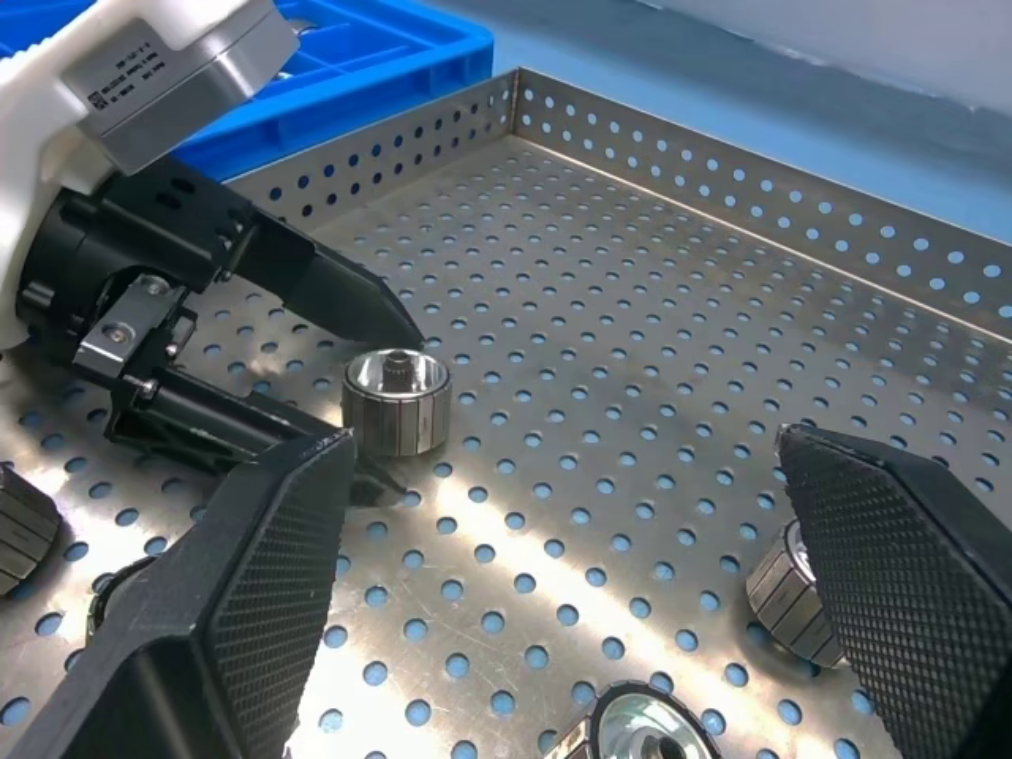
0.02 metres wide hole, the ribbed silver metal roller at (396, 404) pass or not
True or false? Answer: False
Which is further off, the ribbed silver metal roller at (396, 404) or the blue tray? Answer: blue tray
